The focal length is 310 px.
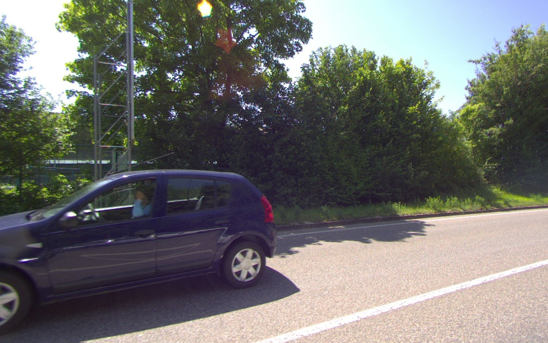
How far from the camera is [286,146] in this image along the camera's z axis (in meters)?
13.1

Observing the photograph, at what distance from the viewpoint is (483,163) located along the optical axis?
18157 millimetres

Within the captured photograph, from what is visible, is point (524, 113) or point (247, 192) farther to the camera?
point (524, 113)

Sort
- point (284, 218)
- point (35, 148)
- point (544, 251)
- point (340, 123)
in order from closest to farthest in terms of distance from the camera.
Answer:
point (284, 218), point (544, 251), point (35, 148), point (340, 123)

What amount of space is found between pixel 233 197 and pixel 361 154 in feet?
35.5

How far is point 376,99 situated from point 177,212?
1311 cm

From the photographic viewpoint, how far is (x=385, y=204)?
10812 millimetres

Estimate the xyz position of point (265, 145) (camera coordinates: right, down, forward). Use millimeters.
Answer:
(-319, -1008, 12517)

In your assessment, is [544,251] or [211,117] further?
[211,117]

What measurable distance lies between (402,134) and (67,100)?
14.1 m

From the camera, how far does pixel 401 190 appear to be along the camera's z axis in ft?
50.4

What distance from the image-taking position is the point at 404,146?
47.4 feet

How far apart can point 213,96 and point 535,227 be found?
1052 centimetres

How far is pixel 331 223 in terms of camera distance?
8.44 metres

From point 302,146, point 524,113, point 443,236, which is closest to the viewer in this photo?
point 443,236

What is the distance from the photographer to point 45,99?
33.1 ft

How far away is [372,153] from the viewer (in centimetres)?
1433

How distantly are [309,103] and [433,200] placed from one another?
6.14 metres

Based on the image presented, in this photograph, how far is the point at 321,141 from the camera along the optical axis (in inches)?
537

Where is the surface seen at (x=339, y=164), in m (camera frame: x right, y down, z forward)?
(2.79, -0.29, 13.25)

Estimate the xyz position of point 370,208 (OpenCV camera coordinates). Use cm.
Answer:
(315, 116, 1015)

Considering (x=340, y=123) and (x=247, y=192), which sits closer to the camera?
(x=247, y=192)

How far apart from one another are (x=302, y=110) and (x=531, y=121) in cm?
1697
